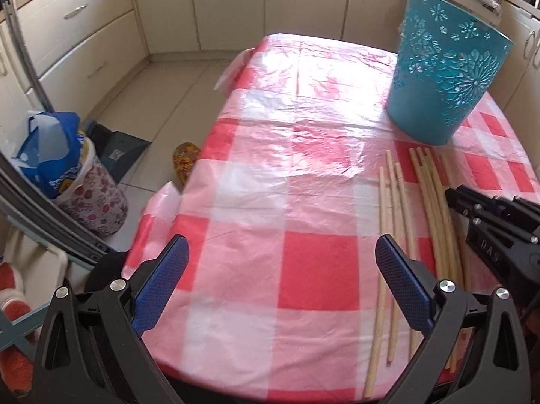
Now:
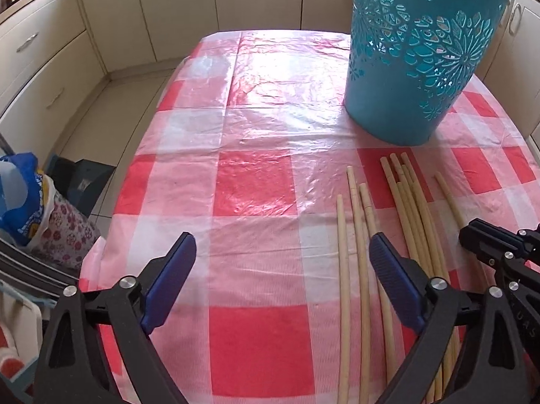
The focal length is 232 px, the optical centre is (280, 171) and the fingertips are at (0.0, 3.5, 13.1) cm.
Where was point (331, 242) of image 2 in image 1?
[374, 197]
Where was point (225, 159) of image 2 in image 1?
[298, 131]
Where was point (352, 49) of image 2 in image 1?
[396, 66]
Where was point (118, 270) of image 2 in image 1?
[206, 200]
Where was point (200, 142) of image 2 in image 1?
[277, 116]
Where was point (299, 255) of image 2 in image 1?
[352, 202]
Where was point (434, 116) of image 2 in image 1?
[452, 123]
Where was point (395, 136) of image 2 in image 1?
[422, 135]
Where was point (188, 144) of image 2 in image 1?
[267, 117]
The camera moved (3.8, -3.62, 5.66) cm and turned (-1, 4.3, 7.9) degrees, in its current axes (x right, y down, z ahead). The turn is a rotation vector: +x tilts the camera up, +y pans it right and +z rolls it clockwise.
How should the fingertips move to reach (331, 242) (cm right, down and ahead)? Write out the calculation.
Match in image 1: (374, 197)
Lens distortion: small
Corrected for the turn = (374, 197) rotated by (1, -4.3, -7.9) degrees = (357, 181)
Parallax in y = 181 - 242 = -61 px
Pixels from centre = 181 - 171 = 10 px
Depth = (focal length * move down - pixels from centre * move ahead) / parallax = (232 * (-3.62) - 10 * 5.66) / (-61) = (-839.84 - 56.6) / (-61) = -896.44 / (-61) = 14.7 cm
Right of the camera: about 3.4 cm
Down from the camera: about 4.7 cm
From the fingertips = (right, down, depth) - fingertips = (3.4, 4.7, 14.7) - (0.0, 3.5, 13.1) = (3.4, 1.2, 1.6) cm
Between the fingers? maybe
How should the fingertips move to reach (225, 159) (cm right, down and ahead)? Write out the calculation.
Match in image 1: (298, 131)
Lens distortion: small
Corrected for the turn = (298, 131) rotated by (1, -4.3, -7.9) degrees = (275, 126)
Parallax in x = 275 - 225 = 50 px
Pixels from centre = 275 - 280 = -5 px
Depth = (focal length * move right - pixels from centre * move ahead) / parallax = (232 * 3.8 - (-5) * 5.66) / 50 = (881.6 - (-28.3)) / 50 = 909.9 / 50 = 18.2 cm
Right of the camera = (x - centre x) * depth / focal length = (225 - 280) * 18.2 / 232 = -4.3 cm
Down from the camera = (y - centre y) * depth / focal length = (159 - 171) * 18.2 / 232 = -0.9 cm
From the fingertips = (right, down, depth) - fingertips = (-4.3, -0.9, 18.2) - (0.0, 3.5, 13.1) = (-4.3, -4.4, 5.1) cm
Between the fingers? no
